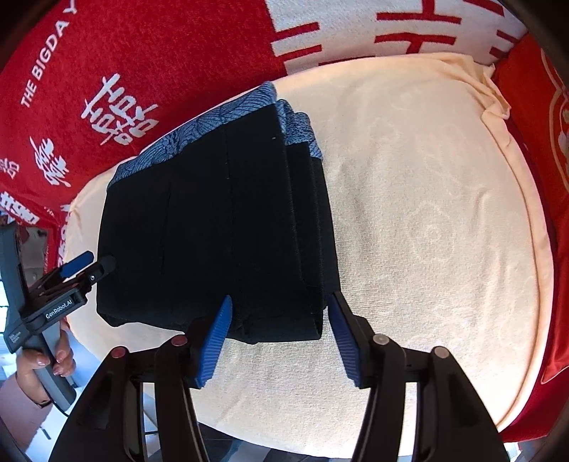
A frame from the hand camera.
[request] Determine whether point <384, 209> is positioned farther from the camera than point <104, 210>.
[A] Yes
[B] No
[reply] B
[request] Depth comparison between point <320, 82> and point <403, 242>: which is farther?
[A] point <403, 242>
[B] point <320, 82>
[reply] B
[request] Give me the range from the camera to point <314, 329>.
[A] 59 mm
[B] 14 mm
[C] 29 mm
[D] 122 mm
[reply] D
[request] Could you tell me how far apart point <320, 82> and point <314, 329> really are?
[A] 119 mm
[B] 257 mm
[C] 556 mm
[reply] B
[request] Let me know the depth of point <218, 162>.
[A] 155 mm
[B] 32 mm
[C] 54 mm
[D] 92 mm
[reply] A
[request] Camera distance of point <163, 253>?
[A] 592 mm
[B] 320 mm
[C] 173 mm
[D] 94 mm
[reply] C
